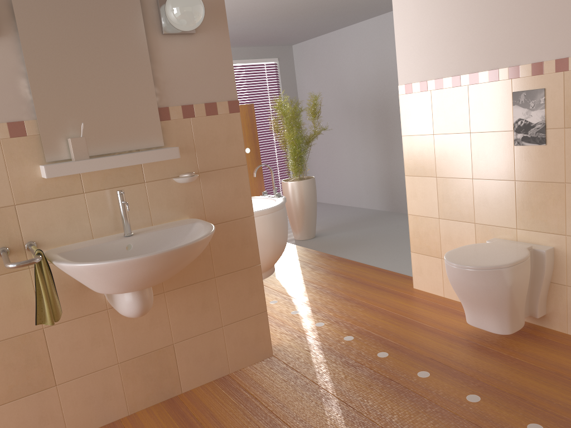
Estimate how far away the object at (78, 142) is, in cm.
202.9
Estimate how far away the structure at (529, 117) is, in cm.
251.4
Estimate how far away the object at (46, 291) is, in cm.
192.6
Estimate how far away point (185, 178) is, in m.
2.31
